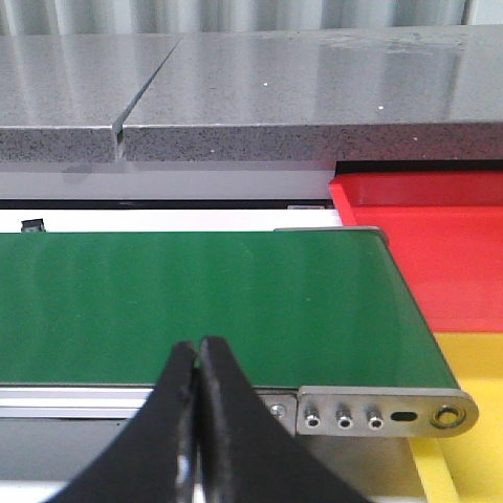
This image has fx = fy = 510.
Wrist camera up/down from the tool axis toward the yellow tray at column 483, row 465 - Down.
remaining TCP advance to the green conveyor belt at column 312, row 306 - 16.6 centimeters.
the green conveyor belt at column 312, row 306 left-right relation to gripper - Right.
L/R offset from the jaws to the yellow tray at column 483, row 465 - 14.9 centimeters right.
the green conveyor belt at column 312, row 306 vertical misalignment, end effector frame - 6.9 centimeters down.
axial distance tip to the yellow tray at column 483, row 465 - 12.1 centimeters.
